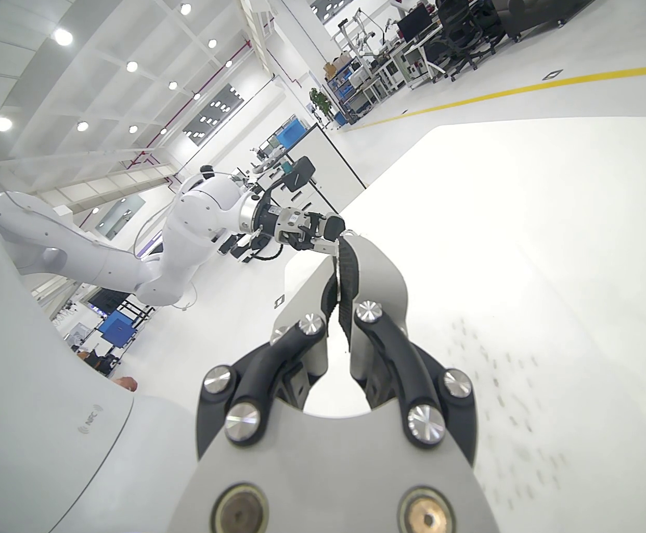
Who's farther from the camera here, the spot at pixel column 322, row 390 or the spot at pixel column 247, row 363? The spot at pixel column 322, row 390
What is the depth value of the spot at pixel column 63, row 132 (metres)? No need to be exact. 3.6 m
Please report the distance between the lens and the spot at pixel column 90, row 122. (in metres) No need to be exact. 3.9 m
